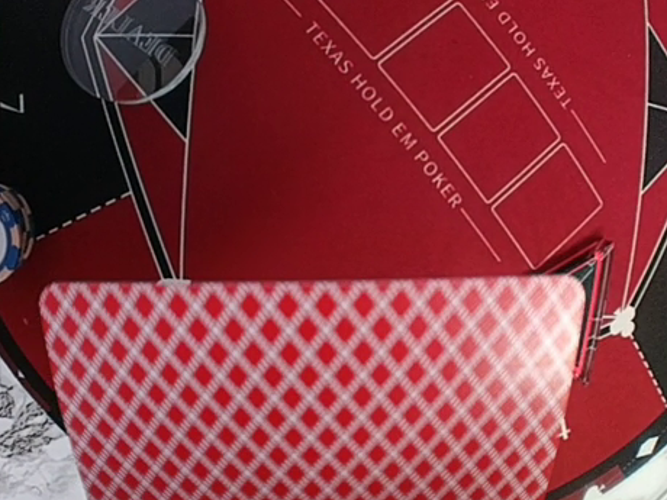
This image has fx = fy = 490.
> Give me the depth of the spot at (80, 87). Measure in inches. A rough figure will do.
7
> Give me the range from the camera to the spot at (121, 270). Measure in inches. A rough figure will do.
8
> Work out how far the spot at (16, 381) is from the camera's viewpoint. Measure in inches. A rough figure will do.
8
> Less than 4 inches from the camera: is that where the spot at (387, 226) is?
no
